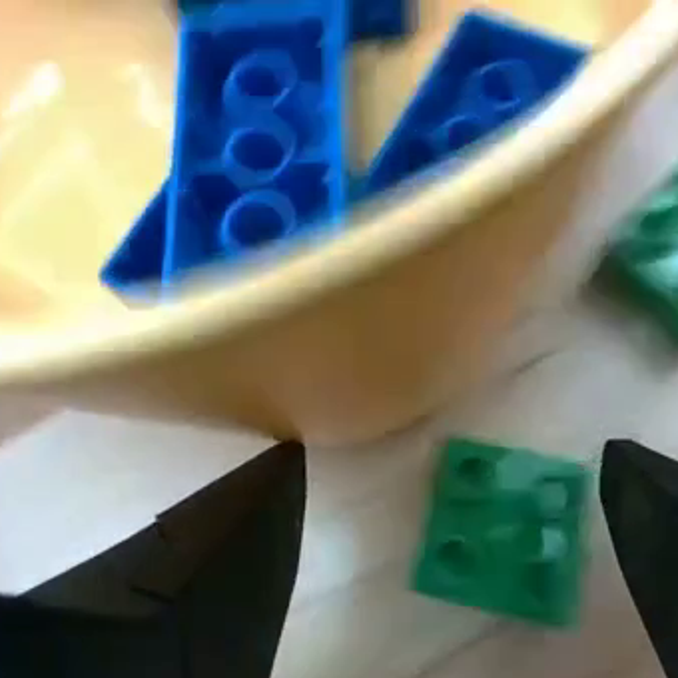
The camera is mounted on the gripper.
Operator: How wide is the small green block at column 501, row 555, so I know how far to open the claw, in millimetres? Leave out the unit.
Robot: 30
